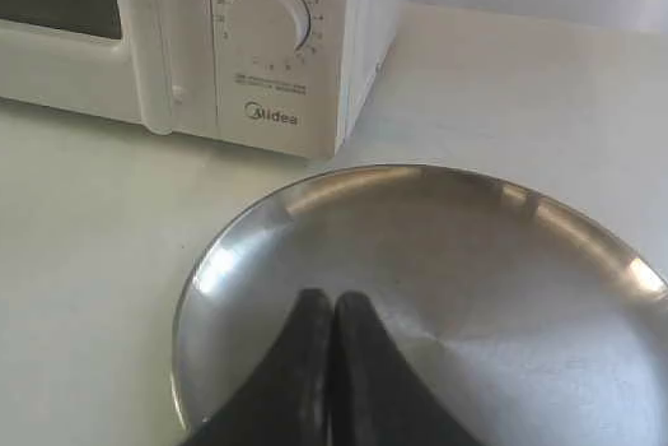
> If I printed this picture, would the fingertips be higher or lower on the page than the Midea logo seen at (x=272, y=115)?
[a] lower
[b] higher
a
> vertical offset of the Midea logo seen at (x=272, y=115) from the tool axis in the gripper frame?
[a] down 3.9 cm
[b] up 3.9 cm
a
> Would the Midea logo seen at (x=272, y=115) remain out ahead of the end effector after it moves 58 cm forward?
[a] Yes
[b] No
b
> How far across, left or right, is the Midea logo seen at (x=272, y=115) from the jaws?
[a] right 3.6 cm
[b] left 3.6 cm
b
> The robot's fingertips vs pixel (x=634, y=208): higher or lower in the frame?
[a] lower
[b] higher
a
